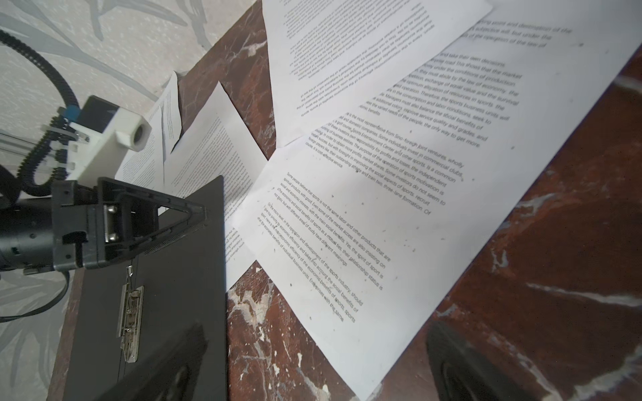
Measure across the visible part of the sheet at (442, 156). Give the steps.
Actual size ≈ 13.6 cm
Opposite edges: (370, 100), (511, 209)
Apparent size = √((511 − 370)² + (209 − 100)²) = 178 px
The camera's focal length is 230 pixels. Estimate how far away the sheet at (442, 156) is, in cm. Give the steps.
Distance = focal length × actual size ÷ apparent size = 230 × 13.6 ÷ 178 = 17.6 cm
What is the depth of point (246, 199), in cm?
27.5
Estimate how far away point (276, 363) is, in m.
0.20
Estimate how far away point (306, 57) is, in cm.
27.8
